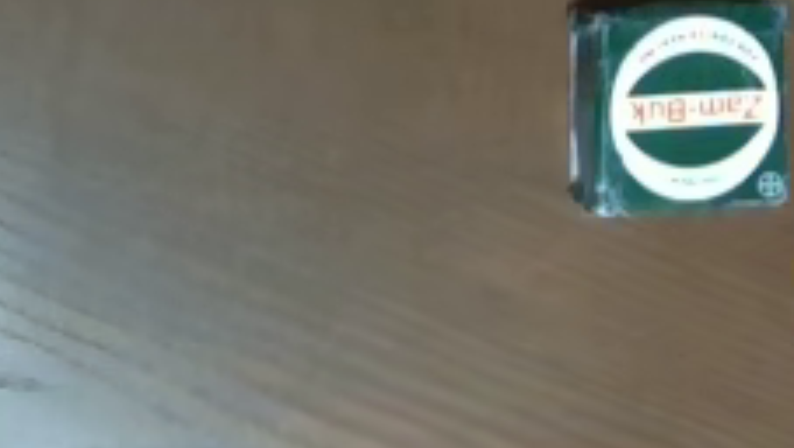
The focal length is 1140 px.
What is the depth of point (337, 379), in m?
0.35
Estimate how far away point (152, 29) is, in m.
0.34
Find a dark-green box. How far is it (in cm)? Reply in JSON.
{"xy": [680, 61], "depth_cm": 34.0}
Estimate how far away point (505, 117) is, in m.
0.36
